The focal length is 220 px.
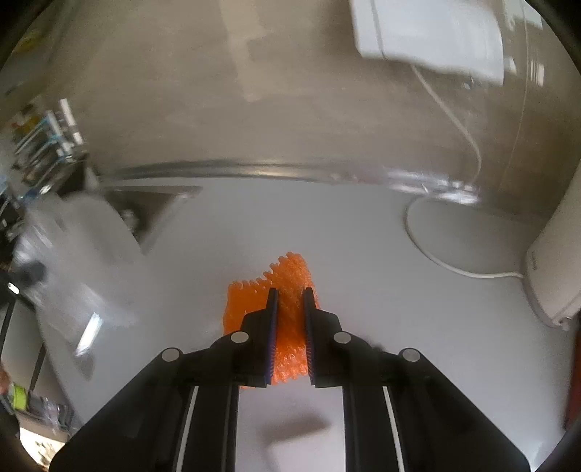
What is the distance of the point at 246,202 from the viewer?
15.29 inches

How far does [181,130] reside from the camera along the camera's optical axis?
1.396 feet

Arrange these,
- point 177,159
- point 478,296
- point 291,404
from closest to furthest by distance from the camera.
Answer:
point 291,404 < point 478,296 < point 177,159

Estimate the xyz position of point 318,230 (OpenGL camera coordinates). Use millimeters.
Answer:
(40, 13, -316)

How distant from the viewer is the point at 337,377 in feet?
0.21

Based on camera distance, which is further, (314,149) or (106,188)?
(106,188)

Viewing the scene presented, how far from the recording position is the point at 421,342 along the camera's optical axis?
18.8 cm

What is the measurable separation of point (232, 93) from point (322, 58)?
0.17 meters

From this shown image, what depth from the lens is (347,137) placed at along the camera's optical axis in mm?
326

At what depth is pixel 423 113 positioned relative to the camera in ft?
0.79

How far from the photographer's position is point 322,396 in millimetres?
175

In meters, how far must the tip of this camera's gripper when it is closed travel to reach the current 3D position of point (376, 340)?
0.13

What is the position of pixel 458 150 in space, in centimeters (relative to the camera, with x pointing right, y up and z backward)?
(26.1, 13.8, -25.5)

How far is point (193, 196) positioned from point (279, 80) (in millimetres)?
287

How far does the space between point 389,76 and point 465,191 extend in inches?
8.94

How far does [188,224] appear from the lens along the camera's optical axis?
14.87 inches

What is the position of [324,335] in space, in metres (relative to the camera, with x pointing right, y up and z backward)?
(0.014, -0.038, -0.083)

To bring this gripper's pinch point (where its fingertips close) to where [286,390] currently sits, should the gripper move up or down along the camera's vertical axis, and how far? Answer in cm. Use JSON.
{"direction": "down", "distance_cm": 11.2}

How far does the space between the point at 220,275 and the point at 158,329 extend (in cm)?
11.9

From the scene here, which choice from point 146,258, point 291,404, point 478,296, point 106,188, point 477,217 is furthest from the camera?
point 106,188

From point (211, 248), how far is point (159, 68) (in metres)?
0.40

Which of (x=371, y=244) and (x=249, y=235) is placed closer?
(x=371, y=244)

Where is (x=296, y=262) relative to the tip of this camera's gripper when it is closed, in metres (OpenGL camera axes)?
(0.003, 0.022, -0.010)

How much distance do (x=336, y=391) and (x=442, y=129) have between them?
1.191ft

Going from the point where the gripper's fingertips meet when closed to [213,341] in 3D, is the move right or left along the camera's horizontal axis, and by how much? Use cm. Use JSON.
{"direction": "left", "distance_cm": 9.0}

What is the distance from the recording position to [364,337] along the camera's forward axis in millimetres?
208

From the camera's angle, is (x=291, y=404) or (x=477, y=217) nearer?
(x=291, y=404)
